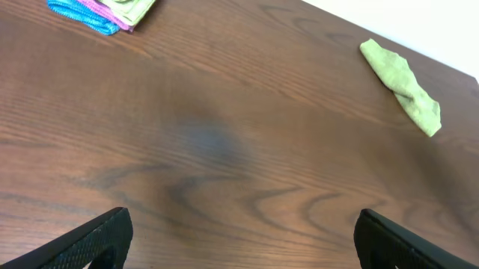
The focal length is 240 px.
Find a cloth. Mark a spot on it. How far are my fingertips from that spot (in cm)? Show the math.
Where the fingertips would meet: pixel (238, 221), depth ≈ 9.5 cm
Cloth: pixel (388, 63), depth ≈ 64.1 cm
Forward = object depth − fingertip depth = 64.1 − 9.5 = 54.6 cm
Right of the fingertips ≈ 39.1 cm
Down from the fingertips ≈ -22.4 cm
Straight-line distance = √(forward² + right² + down²) = √(54.6² + 39.1² + (-22.4)²) = 70.8 cm
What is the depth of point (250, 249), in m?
0.339
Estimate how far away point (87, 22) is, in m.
0.379
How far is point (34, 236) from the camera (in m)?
0.260
